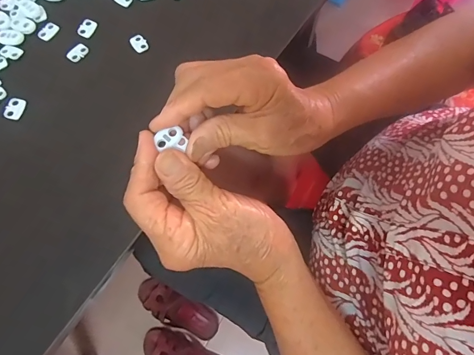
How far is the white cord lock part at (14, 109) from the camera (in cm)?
30.2
